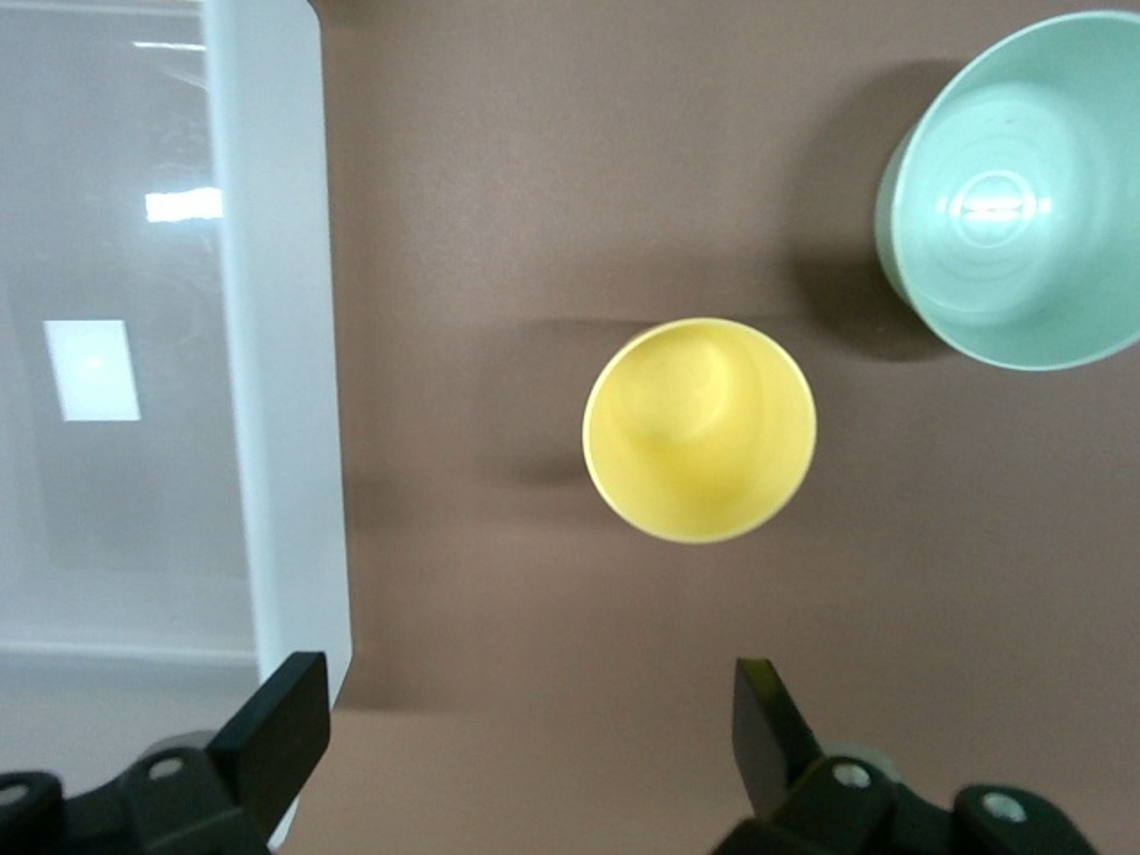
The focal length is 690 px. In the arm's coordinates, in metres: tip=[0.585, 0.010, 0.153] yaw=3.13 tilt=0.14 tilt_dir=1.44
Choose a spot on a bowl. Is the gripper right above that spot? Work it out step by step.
Bowl: pixel (1007, 209)
Where the gripper would land: (558, 492)
Error right in the image ≈ 0.191 m
Error up in the image ≈ 0.121 m
Image right, in the arm's axes = (cos(yaw), sin(yaw)) = (cos(3.13), sin(3.13)) = (-1.000, 0.012)
Image up, in the arm's axes = (-sin(yaw), cos(yaw)) = (-0.012, -1.000)
Move = error right × image right + error up × image up = 0.191 × (-1.000, 0.012) + 0.121 × (-0.012, -1.000) = (-0.192, -0.119) m
New position = tip + move = (0.585, 0.010) + (-0.192, -0.119) = (0.393, -0.109) m
Distance to move = √((-0.192)² + (-0.119)²) = 0.226 m
Lined up (within 0.02 m)? 0.226 ≥ 0.02, so no
